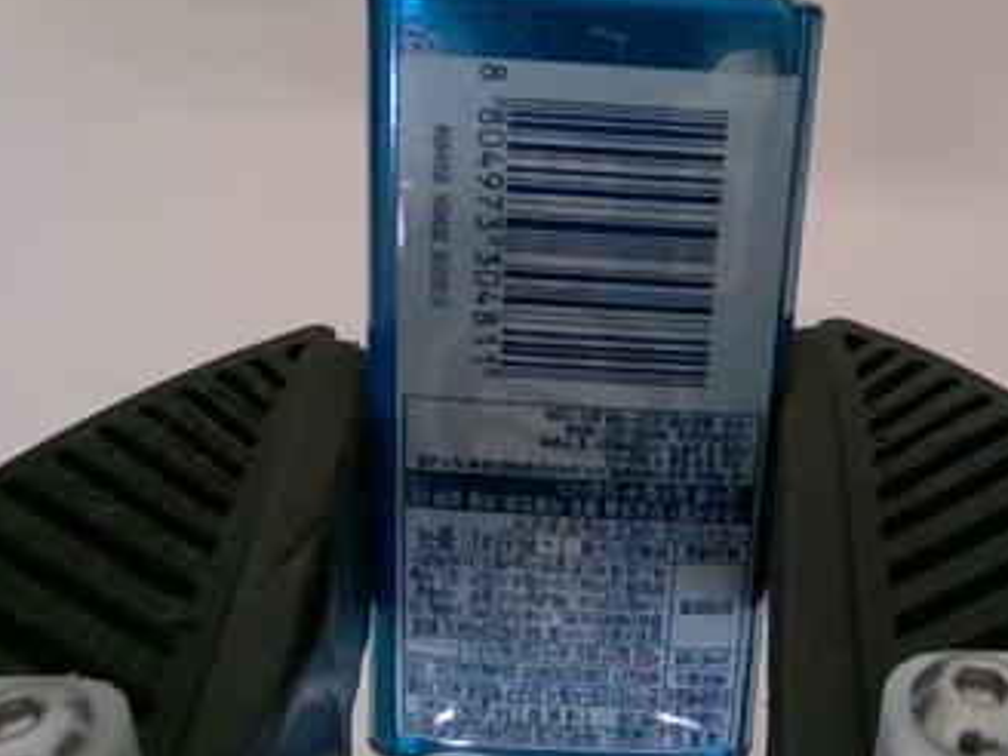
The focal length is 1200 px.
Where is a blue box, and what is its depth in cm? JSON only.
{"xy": [591, 545], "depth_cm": 11.7}
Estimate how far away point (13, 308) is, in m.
0.223
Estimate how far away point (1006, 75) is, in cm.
23.7
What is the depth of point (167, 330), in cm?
22.6
